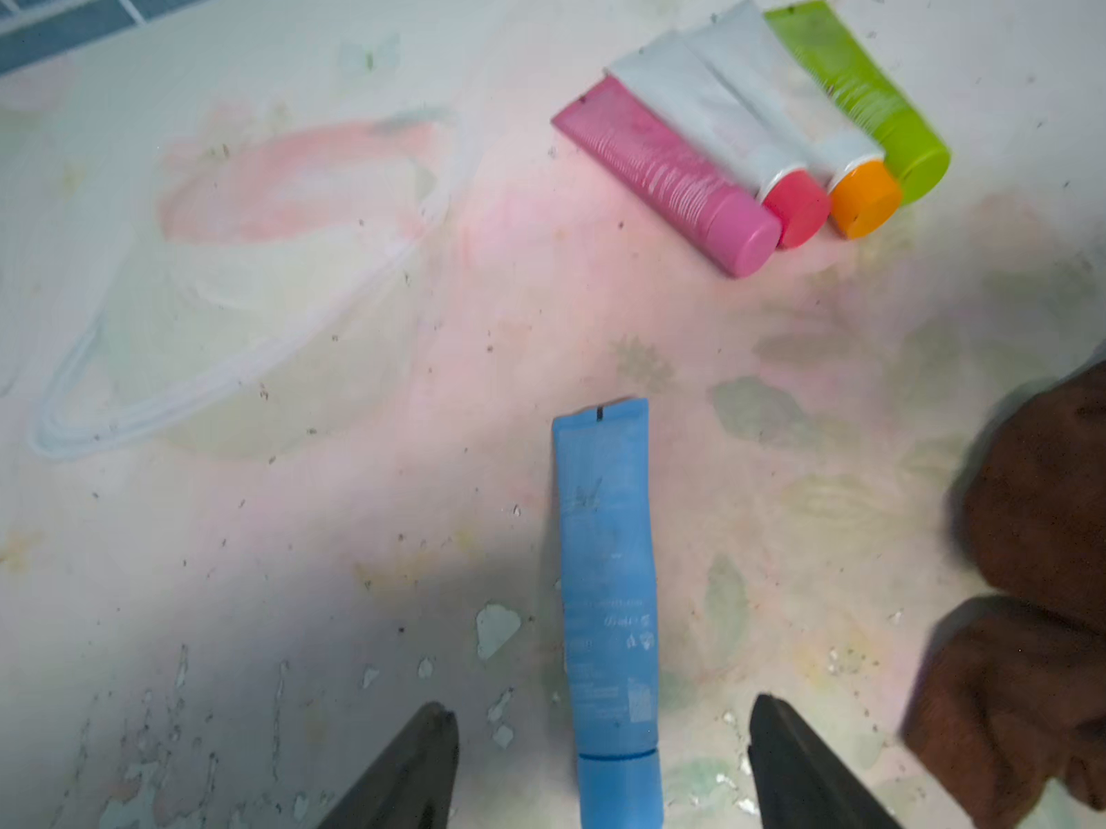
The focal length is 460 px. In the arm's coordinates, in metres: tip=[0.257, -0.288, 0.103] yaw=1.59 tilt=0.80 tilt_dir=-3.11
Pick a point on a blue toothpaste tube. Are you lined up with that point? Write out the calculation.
Blue toothpaste tube: at (607, 575)
Spot straight below the gripper: (609, 658)
Error right in the image ≈ 0.000 m
Error up in the image ≈ 0.027 m
Image right, in the arm's axes = (cos(yaw), sin(yaw)) = (cos(1.59), sin(1.59)) = (-0.019, 1.000)
Image up, in the arm's axes = (-sin(yaw), cos(yaw)) = (-1.000, -0.019)
Move = error right · image right + error up · image up = 0.000 · (-0.019, 1.000) + 0.027 · (-1.000, -0.019) = (-0.027, -0.001) m
Goal = tip + move = (0.257, -0.288) + (-0.027, -0.001) = (0.230, -0.289) m
Distance to move = √((-0.027)² + (-0.001)²) = 0.027 m
Lined up (within 0.02 m)? 0.027 ≥ 0.02, so no
